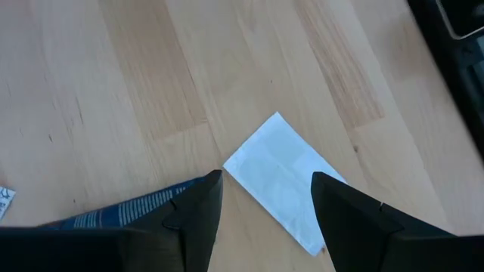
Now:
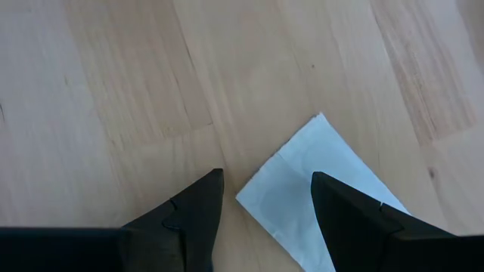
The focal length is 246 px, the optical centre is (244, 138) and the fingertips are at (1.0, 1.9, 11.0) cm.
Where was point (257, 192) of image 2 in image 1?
[237, 163]
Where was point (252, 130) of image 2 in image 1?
[233, 125]
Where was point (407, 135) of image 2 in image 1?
[337, 125]
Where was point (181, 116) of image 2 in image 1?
[188, 117]
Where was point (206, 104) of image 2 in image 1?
[203, 110]
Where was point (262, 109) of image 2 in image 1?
[239, 112]
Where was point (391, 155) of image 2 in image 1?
[327, 138]
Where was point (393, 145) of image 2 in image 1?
[328, 131]
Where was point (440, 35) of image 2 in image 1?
[356, 60]
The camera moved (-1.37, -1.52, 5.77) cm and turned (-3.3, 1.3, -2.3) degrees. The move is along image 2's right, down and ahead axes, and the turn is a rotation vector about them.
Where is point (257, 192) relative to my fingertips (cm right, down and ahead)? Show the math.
In image 1: (237, 163)
Lens distortion: small
Without the rotation = (237, 163) rotated by (3.3, -1.3, 2.3) degrees = (231, 148)
Parallax in y = 148 - 192 = -44 px
Pixels from centre = 148 - 138 = 10 px
Depth = (focal length * move down - pixels from centre * move ahead) / parallax = (246 * (-1.52) - 10 * 5.77) / (-44) = (-373.92 - 57.7) / (-44) = -431.62 / (-44) = 9.8 cm
Right of the camera = (x - centre x) * depth / focal length = (257 - 244) * 9.8 / 246 = 0.5 cm
Down from the camera = (y - centre y) * depth / focal length = (192 - 138) * 9.8 / 246 = 2.2 cm
From the fingertips = (right, down, depth) - fingertips = (0.5, 2.2, 9.8) - (1.0, 1.9, 11.0) = (-0.5, 0.3, -1.2) cm
Would closing now pinch that exact spot? yes
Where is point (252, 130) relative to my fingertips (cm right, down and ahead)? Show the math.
In image 1: (233, 125)
Lens distortion: small
Without the rotation = (233, 125) rotated by (3.3, -1.3, 2.3) degrees = (228, 110)
Parallax in x = 228 - 252 = -24 px
Pixels from centre = 228 - 244 = -16 px
Depth = (focal length * move right - pixels from centre * move ahead) / parallax = (246 * (-1.37) - (-16) * 5.77) / (-24) = (-337.02 - (-92.32)) / (-24) = -244.7 / (-24) = 10.2 cm
Right of the camera = (x - centre x) * depth / focal length = (252 - 244) * 10.2 / 246 = 0.3 cm
Down from the camera = (y - centre y) * depth / focal length = (130 - 138) * 10.2 / 246 = -0.3 cm
From the fingertips = (right, down, depth) - fingertips = (0.3, -0.3, 10.2) - (1.0, 1.9, 11.0) = (-0.7, -2.2, -0.8) cm
Would closing now pinch that exact spot? no
